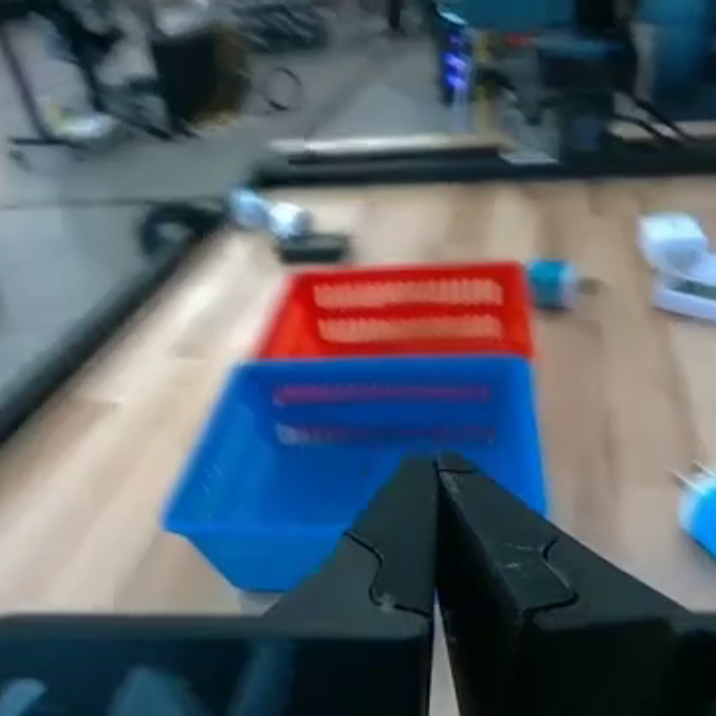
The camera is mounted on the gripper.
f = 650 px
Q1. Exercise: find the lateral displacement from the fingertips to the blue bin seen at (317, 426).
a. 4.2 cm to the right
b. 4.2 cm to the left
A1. b

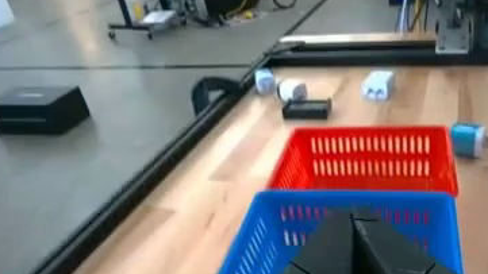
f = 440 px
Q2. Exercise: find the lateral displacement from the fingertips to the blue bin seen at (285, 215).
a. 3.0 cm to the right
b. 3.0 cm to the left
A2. b

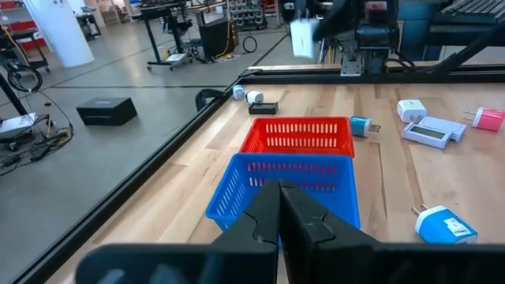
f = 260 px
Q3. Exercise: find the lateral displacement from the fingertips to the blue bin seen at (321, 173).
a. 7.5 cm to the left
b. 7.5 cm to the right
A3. b

